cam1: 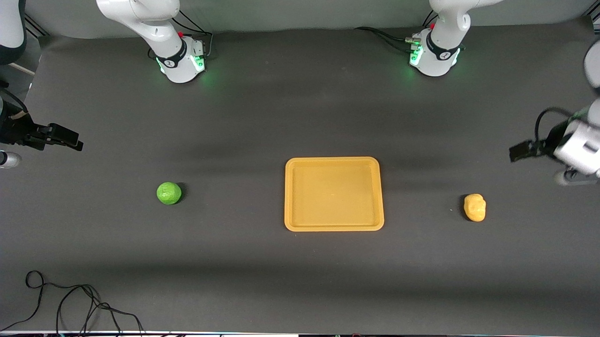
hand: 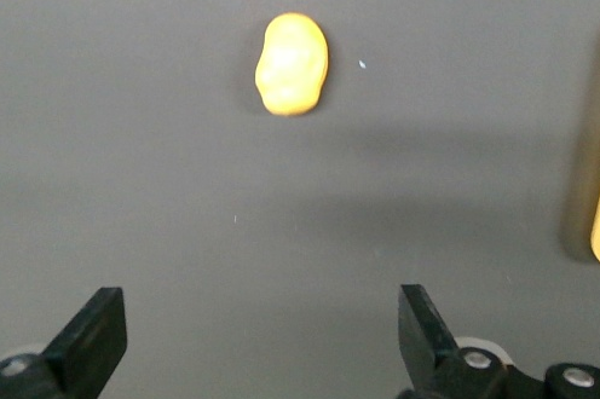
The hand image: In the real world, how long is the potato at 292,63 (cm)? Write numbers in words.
Nine centimetres

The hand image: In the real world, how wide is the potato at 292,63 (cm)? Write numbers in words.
Six centimetres

